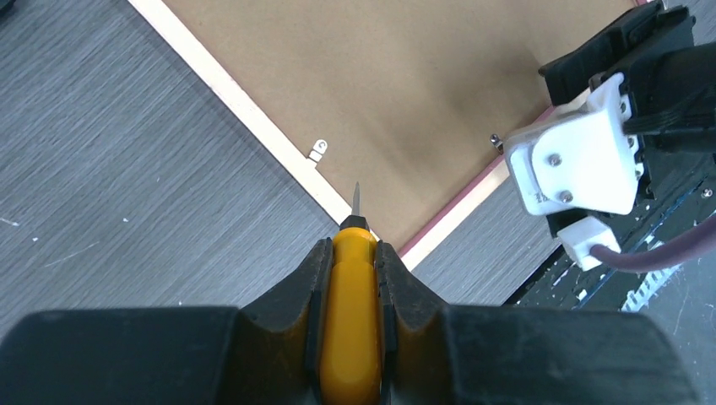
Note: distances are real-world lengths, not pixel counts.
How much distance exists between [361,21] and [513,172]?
163 mm

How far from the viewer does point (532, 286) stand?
1.182 feet

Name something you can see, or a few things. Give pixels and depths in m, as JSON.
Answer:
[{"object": "yellow-handled screwdriver", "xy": [353, 321], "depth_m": 0.090}, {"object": "small metal clip", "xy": [319, 152], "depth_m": 0.274}]

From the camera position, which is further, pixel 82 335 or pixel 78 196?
pixel 78 196

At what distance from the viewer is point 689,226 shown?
391mm

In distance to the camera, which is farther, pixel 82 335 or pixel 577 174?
pixel 577 174

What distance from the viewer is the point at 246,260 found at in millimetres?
283

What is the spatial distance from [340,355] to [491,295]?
304 mm

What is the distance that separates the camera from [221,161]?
265 millimetres

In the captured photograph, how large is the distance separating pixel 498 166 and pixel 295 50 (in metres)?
0.189

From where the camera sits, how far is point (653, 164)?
0.660 ft

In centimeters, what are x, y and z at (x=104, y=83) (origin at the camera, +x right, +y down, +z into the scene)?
(-16.7, -8.0, 23.7)

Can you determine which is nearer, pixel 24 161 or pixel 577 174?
pixel 577 174

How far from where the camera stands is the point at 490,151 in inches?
12.16

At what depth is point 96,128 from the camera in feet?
0.790

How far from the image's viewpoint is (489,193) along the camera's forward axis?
1.037 feet

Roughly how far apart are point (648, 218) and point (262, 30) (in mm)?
417

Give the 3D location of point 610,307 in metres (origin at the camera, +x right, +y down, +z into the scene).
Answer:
(0.270, 0.110, 0.387)
